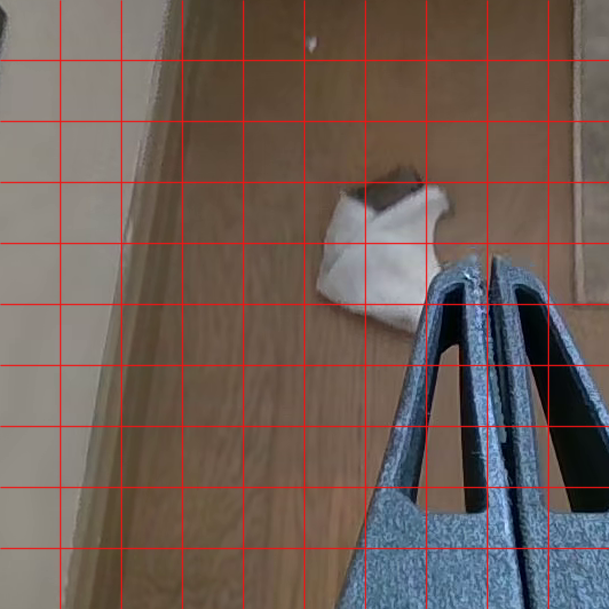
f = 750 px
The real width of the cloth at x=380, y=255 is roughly 0.106 metres.
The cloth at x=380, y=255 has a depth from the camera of 0.690 metres.
